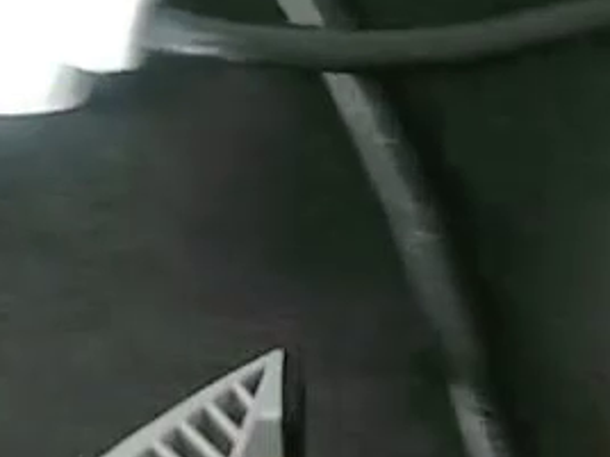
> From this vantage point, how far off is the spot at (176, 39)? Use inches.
5.1 inches.
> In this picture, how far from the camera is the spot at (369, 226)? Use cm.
I'd estimate 14.0 centimeters.
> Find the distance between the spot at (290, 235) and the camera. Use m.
It's 0.141 meters away.
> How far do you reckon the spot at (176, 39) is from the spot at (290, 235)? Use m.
roughly 0.031 meters
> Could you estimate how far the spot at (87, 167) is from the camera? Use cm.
Approximately 14.3 centimeters.
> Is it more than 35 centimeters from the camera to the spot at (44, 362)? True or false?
False
